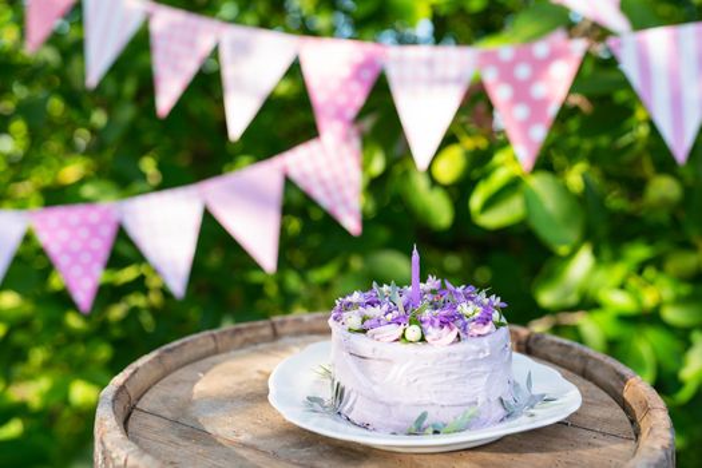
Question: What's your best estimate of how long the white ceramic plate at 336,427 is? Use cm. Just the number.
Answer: 26.7

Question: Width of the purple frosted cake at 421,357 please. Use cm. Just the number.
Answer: 15.2

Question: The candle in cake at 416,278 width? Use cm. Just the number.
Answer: 0.6

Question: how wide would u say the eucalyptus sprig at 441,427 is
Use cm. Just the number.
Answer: 2.2

